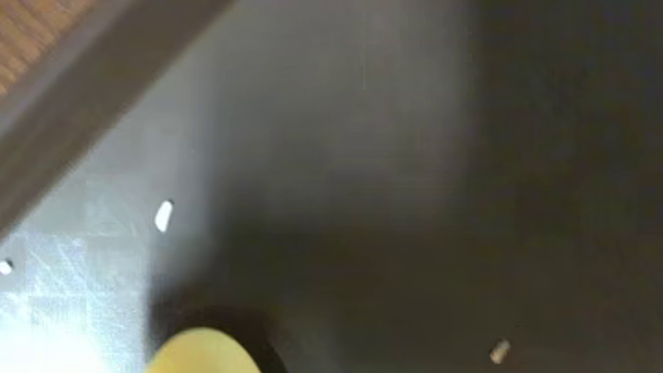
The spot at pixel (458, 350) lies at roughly 0.129 m from the camera.
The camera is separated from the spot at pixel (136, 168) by 0.117 m.
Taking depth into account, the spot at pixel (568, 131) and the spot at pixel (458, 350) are 0.050 m apart.
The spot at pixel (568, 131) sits 0.132 m from the camera.
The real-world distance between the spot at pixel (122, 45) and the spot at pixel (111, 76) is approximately 0.007 m.
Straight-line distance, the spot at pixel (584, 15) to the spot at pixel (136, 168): 0.096 m.
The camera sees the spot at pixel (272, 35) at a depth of 0.121 m.
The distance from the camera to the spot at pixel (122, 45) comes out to 0.116 m.
